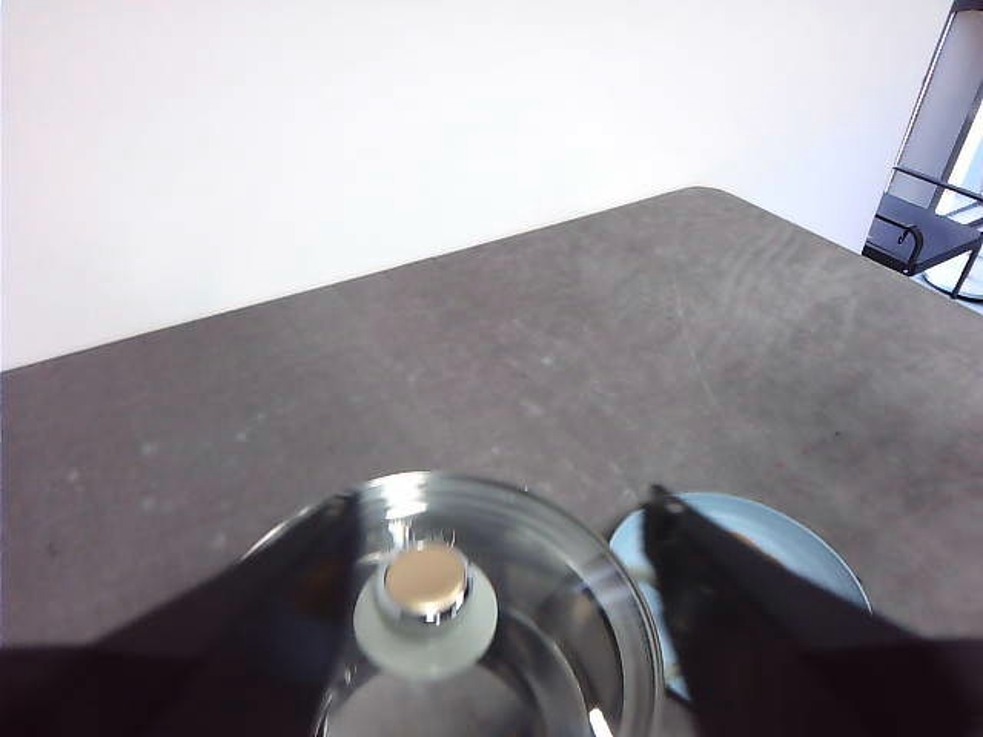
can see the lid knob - 1
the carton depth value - not in view
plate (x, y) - (776, 536)
